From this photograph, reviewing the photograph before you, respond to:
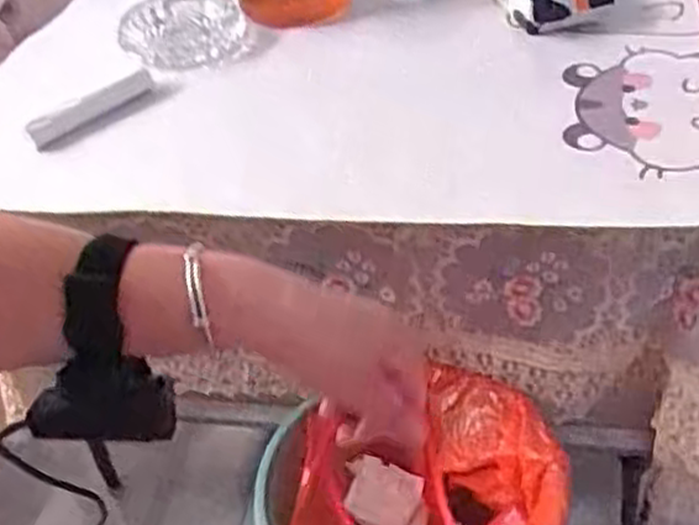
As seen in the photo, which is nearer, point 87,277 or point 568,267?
point 87,277

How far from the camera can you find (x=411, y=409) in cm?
45.6

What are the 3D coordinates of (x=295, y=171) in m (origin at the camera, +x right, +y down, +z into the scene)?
(-0.053, -0.091, 0.842)

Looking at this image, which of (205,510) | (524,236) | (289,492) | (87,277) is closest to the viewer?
(87,277)

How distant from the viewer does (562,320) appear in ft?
2.329

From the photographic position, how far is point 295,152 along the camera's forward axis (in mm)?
846

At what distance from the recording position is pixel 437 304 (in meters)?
0.727

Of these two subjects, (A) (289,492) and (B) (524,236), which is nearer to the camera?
(B) (524,236)

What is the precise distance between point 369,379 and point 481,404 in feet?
1.086

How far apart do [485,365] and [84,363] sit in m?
0.425

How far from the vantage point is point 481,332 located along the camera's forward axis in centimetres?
75.3

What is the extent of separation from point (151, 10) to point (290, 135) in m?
0.308

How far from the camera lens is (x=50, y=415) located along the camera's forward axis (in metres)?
0.441

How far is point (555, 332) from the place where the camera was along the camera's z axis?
718 mm

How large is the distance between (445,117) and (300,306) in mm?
426

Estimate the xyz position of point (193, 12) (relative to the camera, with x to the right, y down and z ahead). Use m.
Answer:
(-0.185, -0.295, 1.009)

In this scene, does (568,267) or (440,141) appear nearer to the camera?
(568,267)

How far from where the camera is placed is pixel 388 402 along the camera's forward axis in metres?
0.457

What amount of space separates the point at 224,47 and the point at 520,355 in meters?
0.466

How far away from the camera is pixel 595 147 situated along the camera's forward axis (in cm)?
66.4

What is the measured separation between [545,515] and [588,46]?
0.441 metres

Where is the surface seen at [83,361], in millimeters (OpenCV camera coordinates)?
(-135, 50, 435)

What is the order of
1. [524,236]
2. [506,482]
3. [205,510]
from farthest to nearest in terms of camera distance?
[205,510] > [506,482] > [524,236]
